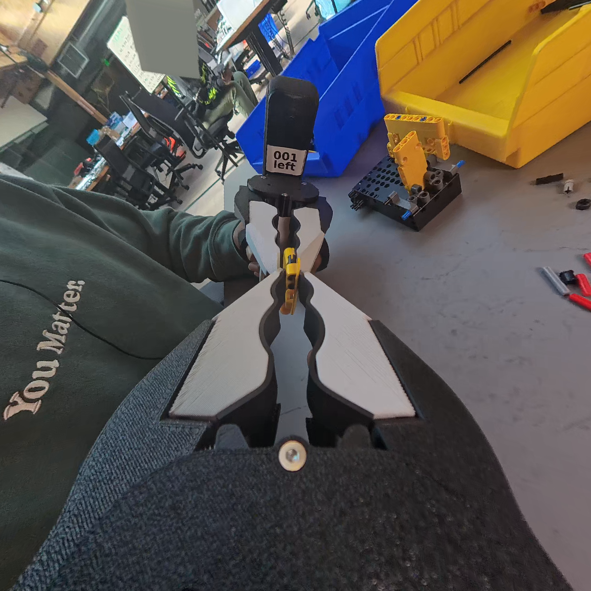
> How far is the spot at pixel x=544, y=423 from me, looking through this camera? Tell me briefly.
Estimated at 147 mm.
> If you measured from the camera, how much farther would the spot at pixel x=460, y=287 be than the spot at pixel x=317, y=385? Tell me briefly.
139 mm farther.
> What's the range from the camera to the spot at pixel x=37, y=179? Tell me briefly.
The camera is 4027 mm from the spot at pixel x=37, y=179.
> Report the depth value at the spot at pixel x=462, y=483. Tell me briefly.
It's roughly 51 mm from the lens.
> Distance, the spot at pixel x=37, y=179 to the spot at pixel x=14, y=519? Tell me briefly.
That's roughly 5946 mm.
